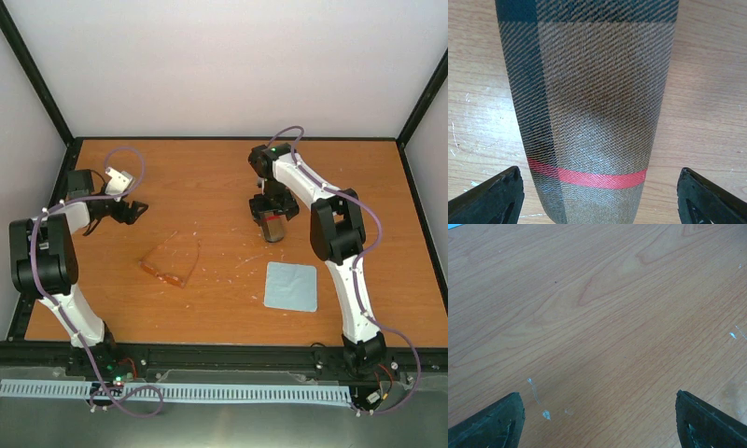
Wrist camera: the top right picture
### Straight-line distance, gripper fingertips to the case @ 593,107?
About 0.047 m.

